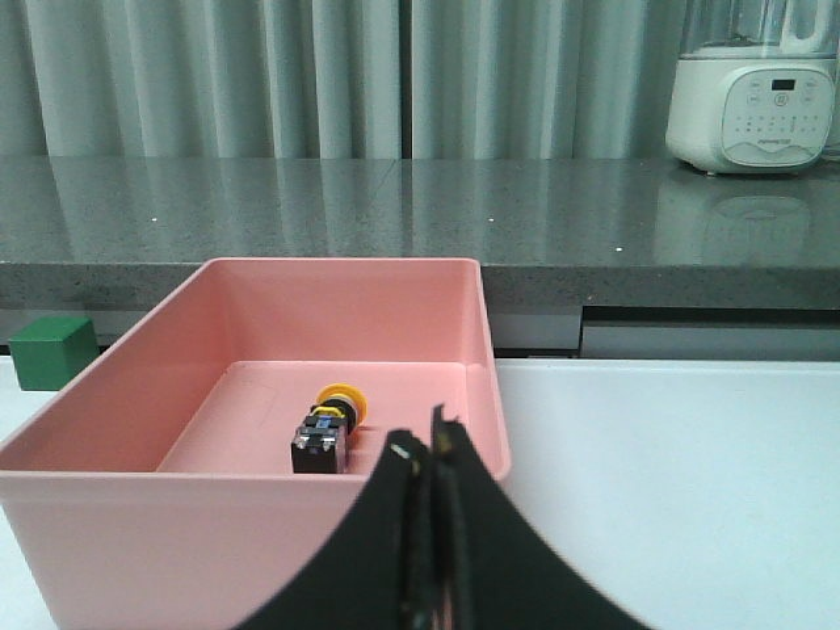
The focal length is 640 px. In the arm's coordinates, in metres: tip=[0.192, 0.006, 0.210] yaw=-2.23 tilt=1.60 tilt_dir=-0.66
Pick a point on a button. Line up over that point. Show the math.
Button: pixel (328, 427)
Going straight down, the gripper lands: below the picture
Error right in the picture ≈ -0.068 m
Error up in the picture ≈ 0.275 m
Picture right, in the arm's axes = (cos(yaw), sin(yaw)) = (cos(-2.23), sin(-2.23)) = (-0.612, -0.790)
Picture up, in the arm's axes = (-sin(yaw), cos(yaw)) = (0.790, -0.612)
Move = error right × picture right + error up × picture up = -0.068 × (-0.612, -0.790) + 0.275 × (0.790, -0.612) = (0.259, -0.115) m
Target = tip + move = (0.192, 0.006) + (0.259, -0.115) = (0.451, -0.109) m
Distance to move = √(0.259² + (-0.115)²) = 0.283 m
Lined up before moving (within 0.02 m)? 0.283 ≥ 0.02, so no
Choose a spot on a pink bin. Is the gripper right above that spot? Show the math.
Pink bin: pixel (79, 526)
Going straight down, the gripper lands: below the picture
Error right in the picture ≈ -0.160 m
Error up in the picture ≈ 0.144 m
Picture right, in the arm's axes = (cos(yaw), sin(yaw)) = (cos(-2.23), sin(-2.23)) = (-0.612, -0.790)
Picture up, in the arm's axes = (-sin(yaw), cos(yaw)) = (0.790, -0.612)
Move = error right × picture right + error up × picture up = -0.160 × (-0.612, -0.790) + 0.144 × (0.790, -0.612) = (0.212, 0.038) m
Target = tip + move = (0.192, 0.006) + (0.212, 0.038) = (0.404, 0.044) m
Distance to move = √(0.212² + 0.038²) = 0.215 m
Lined up (within 0.02 m)? 0.215 ≥ 0.02, so no
